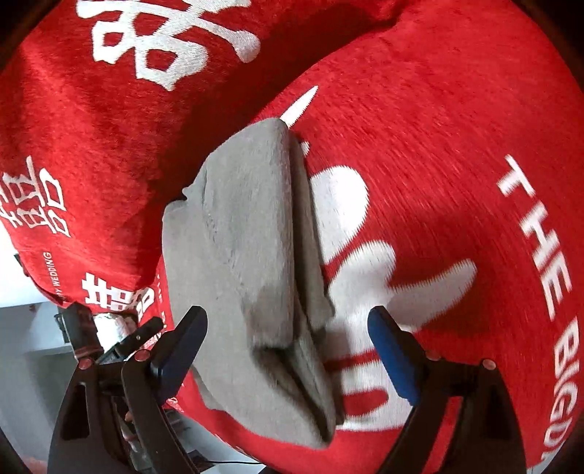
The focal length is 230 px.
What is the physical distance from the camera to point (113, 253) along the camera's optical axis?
15.44 inches

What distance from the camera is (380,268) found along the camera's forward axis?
140 millimetres

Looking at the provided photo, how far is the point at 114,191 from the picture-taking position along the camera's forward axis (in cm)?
25.4

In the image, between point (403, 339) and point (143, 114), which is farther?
point (143, 114)

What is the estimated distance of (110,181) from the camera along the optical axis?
23.5 centimetres

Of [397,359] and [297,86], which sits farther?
[297,86]

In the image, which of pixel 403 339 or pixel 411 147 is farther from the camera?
pixel 411 147

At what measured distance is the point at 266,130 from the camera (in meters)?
0.15

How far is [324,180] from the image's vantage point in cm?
16.6

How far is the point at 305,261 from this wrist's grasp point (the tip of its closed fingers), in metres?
0.04

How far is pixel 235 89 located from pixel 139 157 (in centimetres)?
15.0

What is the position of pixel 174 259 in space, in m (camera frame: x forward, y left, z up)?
(0.262, 0.149, -0.016)

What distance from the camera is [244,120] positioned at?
233 mm

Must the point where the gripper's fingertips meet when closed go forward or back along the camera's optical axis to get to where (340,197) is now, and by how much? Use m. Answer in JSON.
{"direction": "forward", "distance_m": 0.029}

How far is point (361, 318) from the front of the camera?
14.4 centimetres

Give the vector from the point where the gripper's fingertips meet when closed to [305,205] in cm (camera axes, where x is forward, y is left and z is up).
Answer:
(3.7, -1.1, 6.8)

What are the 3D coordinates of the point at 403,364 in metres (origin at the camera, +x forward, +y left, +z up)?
(0.067, -0.043, -0.044)

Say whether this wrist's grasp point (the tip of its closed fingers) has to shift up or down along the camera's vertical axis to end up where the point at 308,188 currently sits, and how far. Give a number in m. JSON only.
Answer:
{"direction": "up", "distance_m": 0.083}

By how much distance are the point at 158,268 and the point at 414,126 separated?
57.1cm

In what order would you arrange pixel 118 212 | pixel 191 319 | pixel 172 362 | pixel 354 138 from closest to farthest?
pixel 172 362 → pixel 191 319 → pixel 354 138 → pixel 118 212

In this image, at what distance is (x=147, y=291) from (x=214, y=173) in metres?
0.60

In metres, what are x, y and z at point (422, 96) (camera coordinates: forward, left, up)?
(0.112, -0.096, 0.108)

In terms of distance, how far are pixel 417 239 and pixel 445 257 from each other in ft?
0.07

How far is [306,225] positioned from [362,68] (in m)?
0.15

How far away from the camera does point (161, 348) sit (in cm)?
7.2

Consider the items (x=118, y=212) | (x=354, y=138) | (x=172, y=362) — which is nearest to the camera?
(x=172, y=362)

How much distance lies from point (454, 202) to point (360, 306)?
0.309 ft
